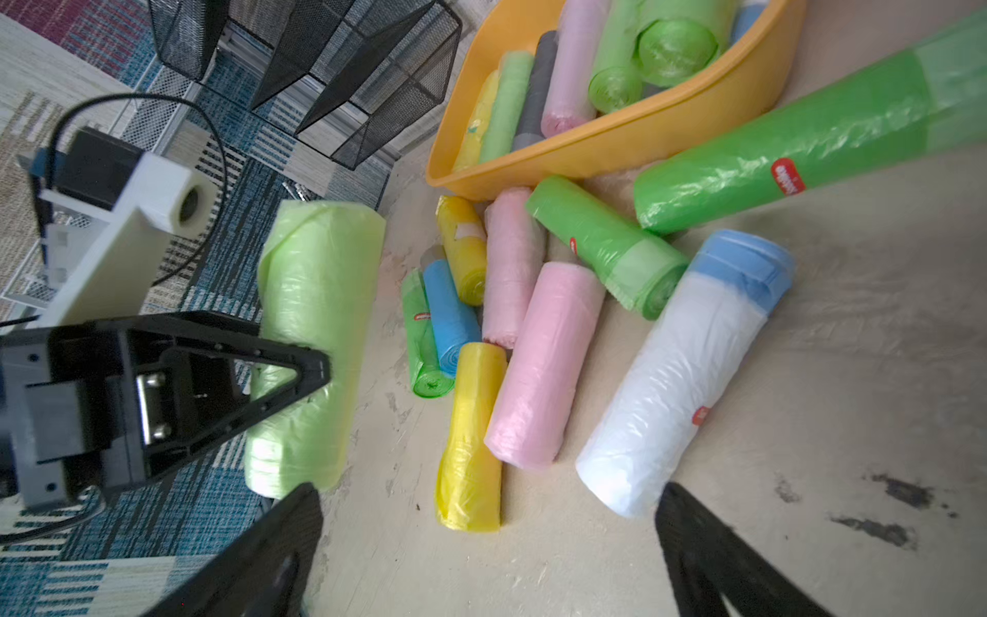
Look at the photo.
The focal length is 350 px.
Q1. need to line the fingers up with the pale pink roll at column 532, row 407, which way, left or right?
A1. right

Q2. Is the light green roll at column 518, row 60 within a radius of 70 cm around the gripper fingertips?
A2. yes

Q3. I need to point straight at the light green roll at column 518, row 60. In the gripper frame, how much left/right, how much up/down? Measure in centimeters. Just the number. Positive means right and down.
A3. [3.2, -14.4]

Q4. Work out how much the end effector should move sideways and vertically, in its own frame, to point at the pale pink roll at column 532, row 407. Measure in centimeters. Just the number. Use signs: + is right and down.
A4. [2.9, 7.3]

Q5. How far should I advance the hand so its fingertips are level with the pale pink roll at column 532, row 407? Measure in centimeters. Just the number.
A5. 11.8

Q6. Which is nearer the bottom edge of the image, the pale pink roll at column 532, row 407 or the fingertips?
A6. the fingertips

